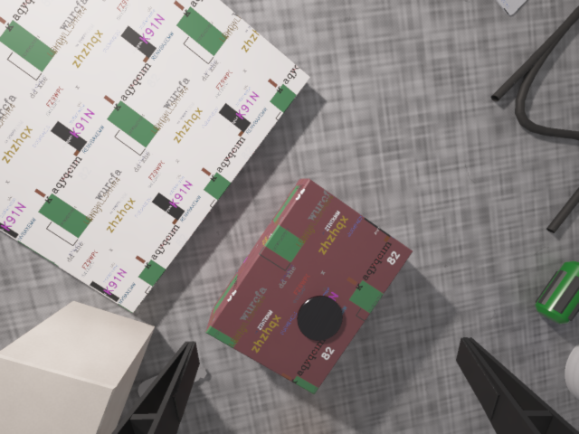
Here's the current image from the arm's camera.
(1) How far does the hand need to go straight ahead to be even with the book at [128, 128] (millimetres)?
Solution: Around 90 mm to go.
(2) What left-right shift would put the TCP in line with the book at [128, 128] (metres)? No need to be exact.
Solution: 0.10 m left or so.
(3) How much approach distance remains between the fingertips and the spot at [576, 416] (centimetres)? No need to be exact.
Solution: 8 cm.
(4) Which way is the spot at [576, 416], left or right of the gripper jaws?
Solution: From what I can see, right.
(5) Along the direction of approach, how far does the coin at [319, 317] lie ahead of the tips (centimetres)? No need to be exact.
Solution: That'd be 5 cm.
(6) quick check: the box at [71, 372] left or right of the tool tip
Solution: The box at [71, 372]? left.
